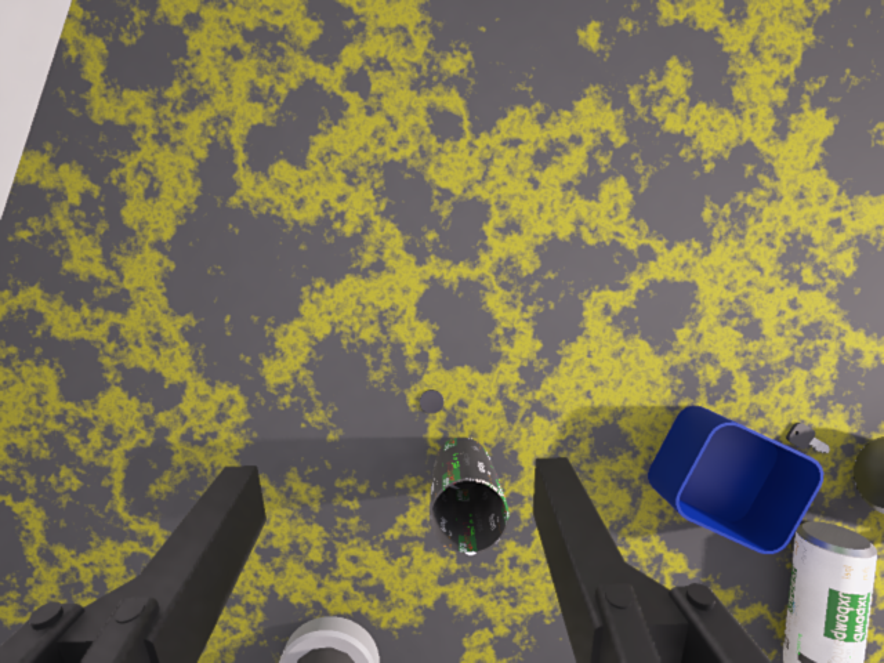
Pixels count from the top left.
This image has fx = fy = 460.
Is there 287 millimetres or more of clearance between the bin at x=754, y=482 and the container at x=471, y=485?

No

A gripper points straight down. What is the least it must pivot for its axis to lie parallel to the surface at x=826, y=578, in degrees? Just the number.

42

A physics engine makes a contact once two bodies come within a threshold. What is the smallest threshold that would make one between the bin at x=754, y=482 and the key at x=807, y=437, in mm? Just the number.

11

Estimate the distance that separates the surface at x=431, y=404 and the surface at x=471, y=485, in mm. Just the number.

82

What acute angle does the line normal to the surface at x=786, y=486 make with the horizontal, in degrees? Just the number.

0

